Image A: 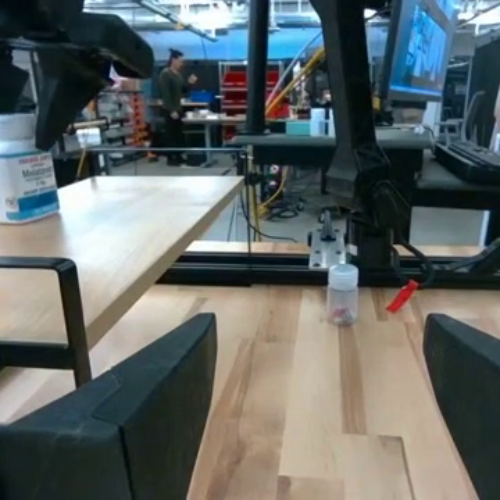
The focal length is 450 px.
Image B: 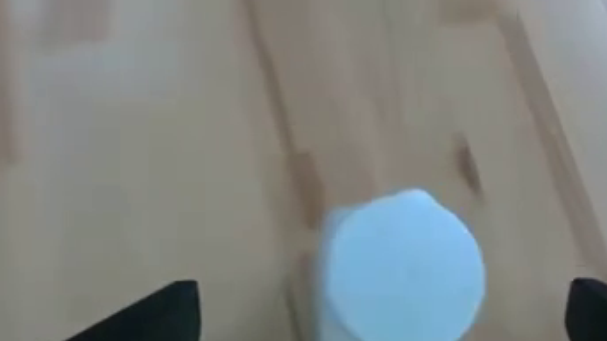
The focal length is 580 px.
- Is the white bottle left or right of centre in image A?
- left
